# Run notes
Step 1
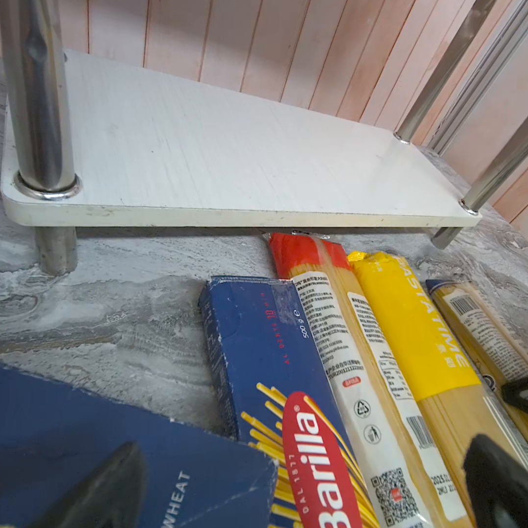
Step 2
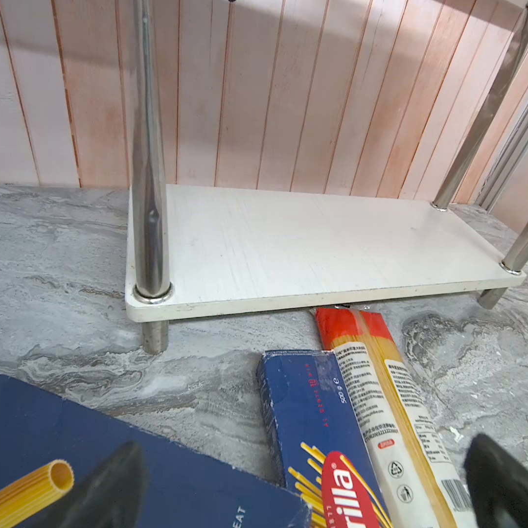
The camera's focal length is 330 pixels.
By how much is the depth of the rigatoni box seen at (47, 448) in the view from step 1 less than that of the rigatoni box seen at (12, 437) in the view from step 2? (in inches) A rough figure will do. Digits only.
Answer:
2
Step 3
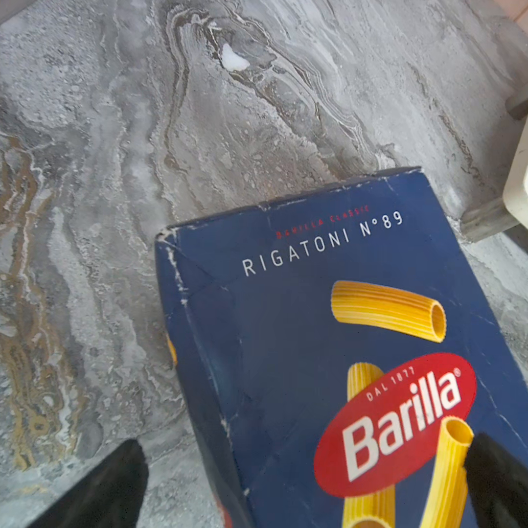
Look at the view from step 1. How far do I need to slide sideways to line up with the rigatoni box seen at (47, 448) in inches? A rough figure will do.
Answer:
left: 3
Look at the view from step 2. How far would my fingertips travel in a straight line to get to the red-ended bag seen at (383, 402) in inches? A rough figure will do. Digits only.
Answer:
8
